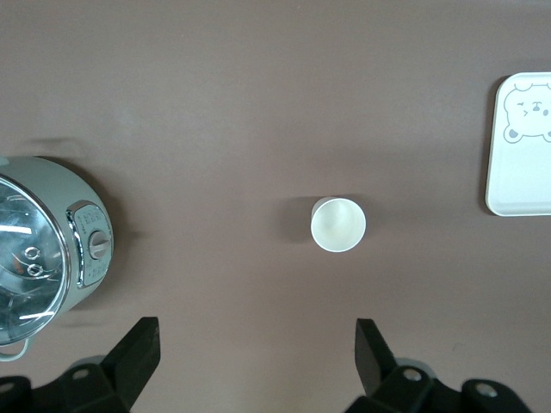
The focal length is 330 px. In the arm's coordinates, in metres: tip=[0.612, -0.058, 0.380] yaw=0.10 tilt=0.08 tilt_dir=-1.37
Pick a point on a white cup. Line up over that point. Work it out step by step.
White cup: pixel (337, 224)
Spot straight below the gripper: (270, 208)
Gap right in the picture ≈ 0.110 m
Gap up in the picture ≈ -0.027 m
Picture right, in the arm's axes = (cos(yaw), sin(yaw)) = (cos(0.10), sin(0.10)) = (0.995, 0.100)
Picture up, in the arm's axes = (-sin(yaw), cos(yaw)) = (-0.100, 0.995)
Move = gap right × picture right + gap up × picture up = 0.110 × (0.995, 0.100) + (-0.027) × (-0.100, 0.995) = (0.112, -0.016) m
Target = tip + move = (0.612, -0.058) + (0.112, -0.016) = (0.724, -0.074) m
Length of the move = √(0.112² + (-0.016)²) = 0.113 m
Already lined up (within 0.02 m)? 0.113 ≥ 0.02, so no
